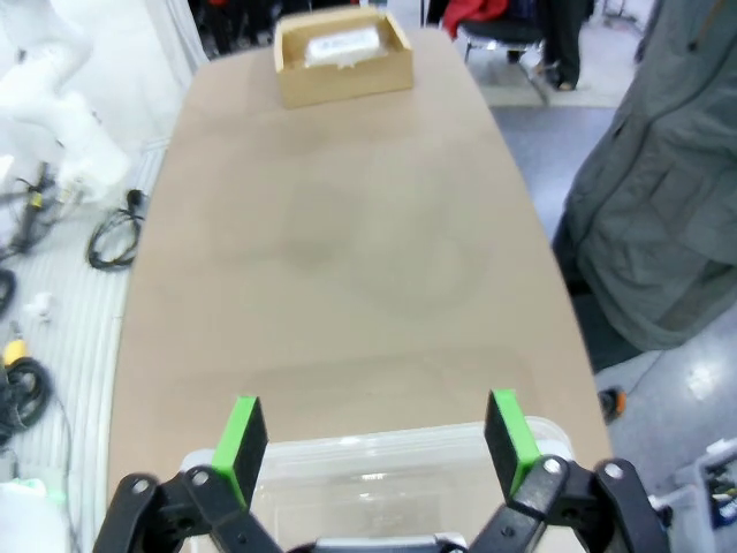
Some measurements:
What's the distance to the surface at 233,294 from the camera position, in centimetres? ~53.3 cm
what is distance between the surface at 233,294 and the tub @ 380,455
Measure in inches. ~11.7 in
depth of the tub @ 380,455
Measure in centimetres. ~34.8 cm
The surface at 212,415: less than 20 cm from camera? No
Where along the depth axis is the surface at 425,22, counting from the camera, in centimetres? ~210.8 cm
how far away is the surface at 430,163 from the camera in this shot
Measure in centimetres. ~62.4 cm
